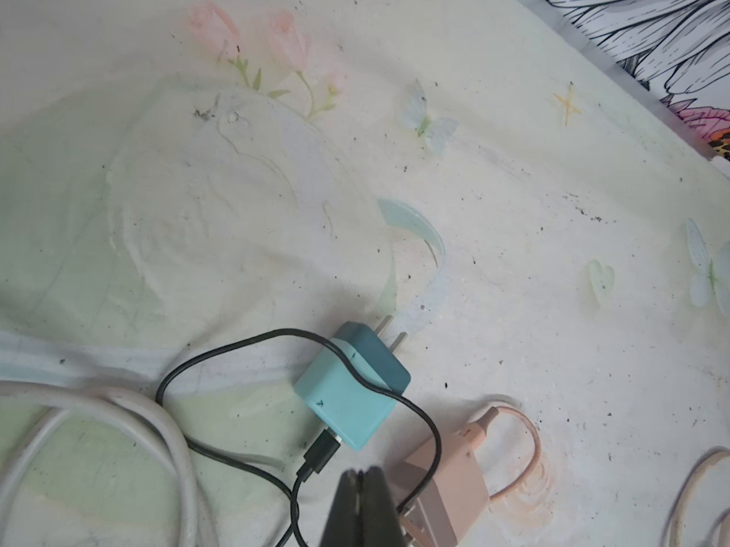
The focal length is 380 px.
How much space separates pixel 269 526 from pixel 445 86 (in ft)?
0.86

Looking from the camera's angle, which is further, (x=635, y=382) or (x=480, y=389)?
(x=635, y=382)

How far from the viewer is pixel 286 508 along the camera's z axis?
0.628ft

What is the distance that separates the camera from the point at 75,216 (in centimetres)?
16.1

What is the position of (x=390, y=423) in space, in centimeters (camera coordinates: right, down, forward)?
(1.4, 8.0, 22.1)

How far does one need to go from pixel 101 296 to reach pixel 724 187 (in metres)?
0.59

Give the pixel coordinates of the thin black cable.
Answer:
(295, 514)

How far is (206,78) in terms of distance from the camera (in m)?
0.19

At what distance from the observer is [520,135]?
28.7 centimetres

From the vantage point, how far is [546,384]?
11.03 inches

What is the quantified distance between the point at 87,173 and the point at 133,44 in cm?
6.0

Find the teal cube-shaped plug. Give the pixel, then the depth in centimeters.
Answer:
(350, 385), 18.3 centimeters

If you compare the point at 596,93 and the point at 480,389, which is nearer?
the point at 480,389

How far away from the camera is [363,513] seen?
0.254 feet

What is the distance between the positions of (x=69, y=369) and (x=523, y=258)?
0.27m

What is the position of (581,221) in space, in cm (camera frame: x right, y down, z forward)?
(17.4, -4.0, 31.2)

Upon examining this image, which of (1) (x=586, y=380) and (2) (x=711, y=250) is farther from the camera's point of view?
(2) (x=711, y=250)

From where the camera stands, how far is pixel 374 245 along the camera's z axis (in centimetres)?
22.4

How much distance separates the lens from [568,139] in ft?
1.03
